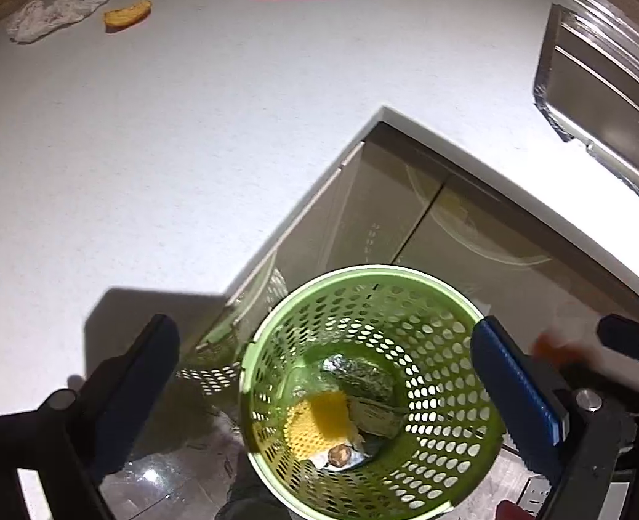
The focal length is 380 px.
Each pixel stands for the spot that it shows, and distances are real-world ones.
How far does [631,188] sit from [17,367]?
49.7 cm

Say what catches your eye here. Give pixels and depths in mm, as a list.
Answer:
- white table (146,165): 222 mm
- crumpled tissue (54,12): 274 mm
- grey cabinet doors (393,203): 371 mm
- silvery wrapper (362,375): 569 mm
- yellow scrap (319,422): 499 mm

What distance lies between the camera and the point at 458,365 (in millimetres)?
418

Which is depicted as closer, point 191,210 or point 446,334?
point 191,210

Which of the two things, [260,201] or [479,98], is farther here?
[479,98]

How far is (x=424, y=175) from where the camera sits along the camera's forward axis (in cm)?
31.3

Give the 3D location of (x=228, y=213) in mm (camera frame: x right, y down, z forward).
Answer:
(-53, -26, 214)

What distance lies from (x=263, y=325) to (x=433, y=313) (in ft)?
0.630

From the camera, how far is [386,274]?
38.2 cm

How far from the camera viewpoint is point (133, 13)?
11.11 inches

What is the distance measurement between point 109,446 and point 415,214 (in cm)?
33.9

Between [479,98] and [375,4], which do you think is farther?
[375,4]

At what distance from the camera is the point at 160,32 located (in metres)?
0.283

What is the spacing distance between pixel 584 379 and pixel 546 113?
26.1 cm

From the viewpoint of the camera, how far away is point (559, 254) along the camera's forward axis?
11.00 inches

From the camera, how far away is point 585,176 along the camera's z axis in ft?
0.856

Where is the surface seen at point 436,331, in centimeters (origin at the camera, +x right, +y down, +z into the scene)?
(13.8, 8.6, 43.1)

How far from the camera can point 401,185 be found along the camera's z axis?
34.0cm
